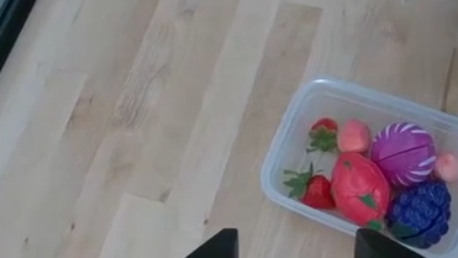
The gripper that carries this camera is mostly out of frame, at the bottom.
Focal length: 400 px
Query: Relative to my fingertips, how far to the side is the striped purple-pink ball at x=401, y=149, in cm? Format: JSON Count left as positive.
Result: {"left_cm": -10.3}
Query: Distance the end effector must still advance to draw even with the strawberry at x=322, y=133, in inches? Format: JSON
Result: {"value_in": 10.8}
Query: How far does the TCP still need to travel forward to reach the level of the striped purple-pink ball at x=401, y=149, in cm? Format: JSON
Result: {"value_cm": 22.2}
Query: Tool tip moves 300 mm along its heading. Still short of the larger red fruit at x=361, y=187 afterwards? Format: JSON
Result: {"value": false}
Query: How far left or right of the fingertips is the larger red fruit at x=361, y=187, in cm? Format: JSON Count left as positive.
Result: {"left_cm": -6.7}
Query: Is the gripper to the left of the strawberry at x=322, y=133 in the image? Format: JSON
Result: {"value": true}
